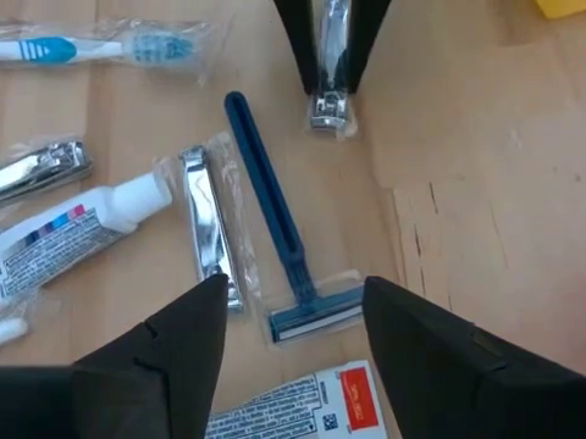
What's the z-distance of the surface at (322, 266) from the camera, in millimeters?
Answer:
165 mm.
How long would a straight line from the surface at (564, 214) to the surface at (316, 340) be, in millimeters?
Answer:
113 mm.
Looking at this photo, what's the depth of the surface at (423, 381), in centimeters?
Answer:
7.6 cm.
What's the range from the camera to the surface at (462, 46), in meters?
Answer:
0.198 m.
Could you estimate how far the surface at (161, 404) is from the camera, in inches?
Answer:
2.2 in.
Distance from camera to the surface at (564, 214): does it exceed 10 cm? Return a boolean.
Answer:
True
